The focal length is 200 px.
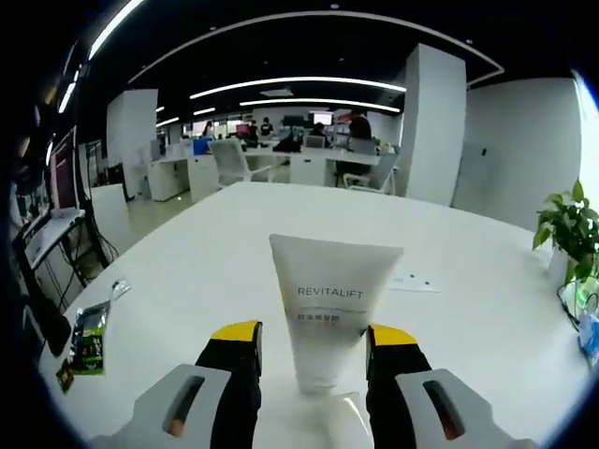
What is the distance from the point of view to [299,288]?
0.089 metres

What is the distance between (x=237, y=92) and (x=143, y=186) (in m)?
3.360

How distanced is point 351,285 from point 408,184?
8.602ft

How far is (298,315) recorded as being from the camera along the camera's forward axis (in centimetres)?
9.7

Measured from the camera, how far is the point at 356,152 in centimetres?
303.9

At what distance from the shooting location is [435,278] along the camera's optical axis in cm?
34.4

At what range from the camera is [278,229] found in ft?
1.625

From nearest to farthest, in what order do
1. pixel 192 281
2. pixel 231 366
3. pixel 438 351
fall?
pixel 231 366, pixel 438 351, pixel 192 281

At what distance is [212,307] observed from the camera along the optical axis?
261 mm

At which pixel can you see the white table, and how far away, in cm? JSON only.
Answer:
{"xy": [188, 281], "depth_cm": 30.2}

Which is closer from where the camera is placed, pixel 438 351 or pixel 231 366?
pixel 231 366

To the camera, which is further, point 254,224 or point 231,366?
point 254,224

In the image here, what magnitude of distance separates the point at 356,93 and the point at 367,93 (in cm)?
29.0

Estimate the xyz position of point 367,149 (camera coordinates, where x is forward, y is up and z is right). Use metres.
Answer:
(3.073, 1.461, 0.949)

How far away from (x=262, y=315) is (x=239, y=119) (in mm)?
5847

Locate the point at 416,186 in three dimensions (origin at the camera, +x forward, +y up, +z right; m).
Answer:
(2.287, 0.630, 1.377)

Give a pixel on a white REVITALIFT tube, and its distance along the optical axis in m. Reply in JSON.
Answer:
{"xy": [331, 309], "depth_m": 0.092}

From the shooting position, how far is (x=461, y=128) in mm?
1781

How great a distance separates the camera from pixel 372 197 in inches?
31.02
